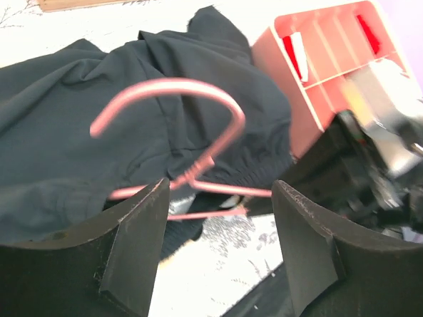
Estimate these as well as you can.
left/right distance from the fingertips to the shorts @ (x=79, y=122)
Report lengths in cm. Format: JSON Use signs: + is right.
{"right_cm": -15.3}
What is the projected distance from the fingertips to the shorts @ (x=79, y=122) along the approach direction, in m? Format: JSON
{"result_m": 0.133}
